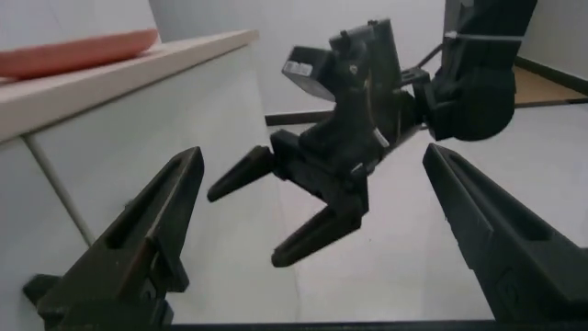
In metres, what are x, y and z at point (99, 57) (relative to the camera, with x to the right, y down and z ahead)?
(-0.161, -0.093, 0.249)

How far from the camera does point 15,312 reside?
184mm

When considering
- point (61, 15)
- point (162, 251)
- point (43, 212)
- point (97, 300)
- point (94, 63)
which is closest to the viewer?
point (97, 300)

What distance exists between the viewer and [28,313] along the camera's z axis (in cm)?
19.1

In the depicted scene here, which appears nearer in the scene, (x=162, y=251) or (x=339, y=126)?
(x=162, y=251)

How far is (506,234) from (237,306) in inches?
18.68

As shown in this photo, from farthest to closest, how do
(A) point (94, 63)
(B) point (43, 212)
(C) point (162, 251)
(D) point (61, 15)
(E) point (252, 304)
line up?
(D) point (61, 15) → (E) point (252, 304) → (A) point (94, 63) → (B) point (43, 212) → (C) point (162, 251)

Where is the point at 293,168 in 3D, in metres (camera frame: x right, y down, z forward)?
(0.001, 0.000, 0.275)

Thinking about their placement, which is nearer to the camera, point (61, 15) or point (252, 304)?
point (252, 304)

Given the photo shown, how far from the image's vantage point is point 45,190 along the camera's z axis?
201 mm

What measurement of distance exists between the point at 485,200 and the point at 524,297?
1.09 inches

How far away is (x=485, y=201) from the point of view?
0.090 m

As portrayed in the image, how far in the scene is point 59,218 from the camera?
8.27 inches

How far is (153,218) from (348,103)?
171 mm

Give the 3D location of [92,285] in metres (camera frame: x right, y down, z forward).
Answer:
(-0.046, 0.026, 0.068)

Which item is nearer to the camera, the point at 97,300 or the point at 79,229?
the point at 97,300

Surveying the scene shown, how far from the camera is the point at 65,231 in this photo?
0.703 ft

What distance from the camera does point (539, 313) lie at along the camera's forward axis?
7.0 centimetres

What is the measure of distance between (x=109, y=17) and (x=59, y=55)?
96.5 centimetres

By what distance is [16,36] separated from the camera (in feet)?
2.351

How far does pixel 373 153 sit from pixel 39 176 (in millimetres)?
233

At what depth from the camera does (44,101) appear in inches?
7.51

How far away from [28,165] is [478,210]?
9.68 inches
